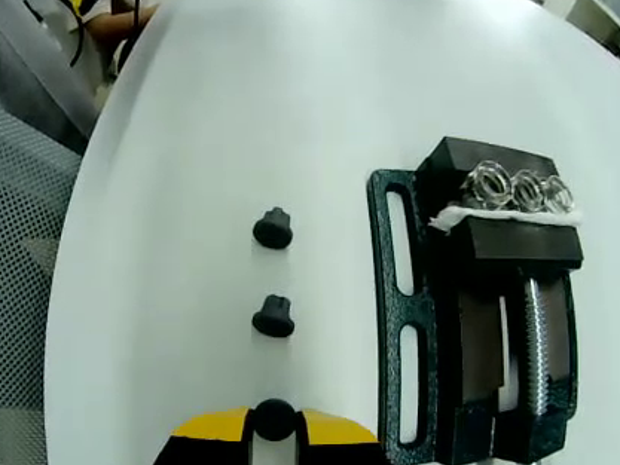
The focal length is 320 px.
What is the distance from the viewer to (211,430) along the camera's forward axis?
3.10 inches

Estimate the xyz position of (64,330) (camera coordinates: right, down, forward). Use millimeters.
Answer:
(-134, 53, 129)

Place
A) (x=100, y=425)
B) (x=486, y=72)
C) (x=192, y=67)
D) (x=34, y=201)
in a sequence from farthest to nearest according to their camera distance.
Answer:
(x=486, y=72) > (x=192, y=67) > (x=34, y=201) > (x=100, y=425)

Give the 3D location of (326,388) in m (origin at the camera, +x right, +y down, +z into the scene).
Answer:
(0.009, 0.070, 0.131)

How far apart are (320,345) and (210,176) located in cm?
10.9

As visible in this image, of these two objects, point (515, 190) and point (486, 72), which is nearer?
point (515, 190)

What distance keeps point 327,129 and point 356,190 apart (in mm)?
45

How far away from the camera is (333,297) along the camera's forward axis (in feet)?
0.484

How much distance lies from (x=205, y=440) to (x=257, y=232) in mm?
97

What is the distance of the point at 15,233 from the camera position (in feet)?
0.443

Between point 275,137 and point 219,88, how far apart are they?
0.064 meters

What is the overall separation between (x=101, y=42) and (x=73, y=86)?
497mm

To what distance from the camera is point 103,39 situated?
1.710ft

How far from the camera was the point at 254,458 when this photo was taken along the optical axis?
11.5 cm

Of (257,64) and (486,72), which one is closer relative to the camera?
(257,64)

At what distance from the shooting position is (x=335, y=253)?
156 millimetres

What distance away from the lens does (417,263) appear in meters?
0.153

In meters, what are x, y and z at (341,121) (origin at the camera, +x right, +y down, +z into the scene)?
(0.021, -0.071, 0.191)

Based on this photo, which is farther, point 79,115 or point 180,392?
point 79,115

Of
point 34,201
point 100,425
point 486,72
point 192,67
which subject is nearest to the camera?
point 100,425

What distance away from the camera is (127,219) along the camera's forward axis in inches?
6.17

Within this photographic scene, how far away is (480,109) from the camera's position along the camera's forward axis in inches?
8.30

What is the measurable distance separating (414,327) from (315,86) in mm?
164
